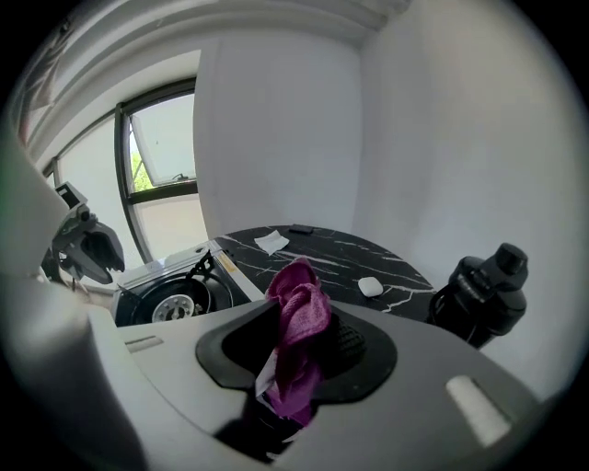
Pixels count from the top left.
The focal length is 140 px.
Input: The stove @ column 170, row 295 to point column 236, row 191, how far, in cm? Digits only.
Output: 70.7
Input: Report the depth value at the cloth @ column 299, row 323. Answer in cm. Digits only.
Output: 7.6
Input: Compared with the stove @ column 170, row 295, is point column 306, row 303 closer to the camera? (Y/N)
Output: Y.
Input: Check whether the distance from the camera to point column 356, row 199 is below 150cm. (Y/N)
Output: Y.
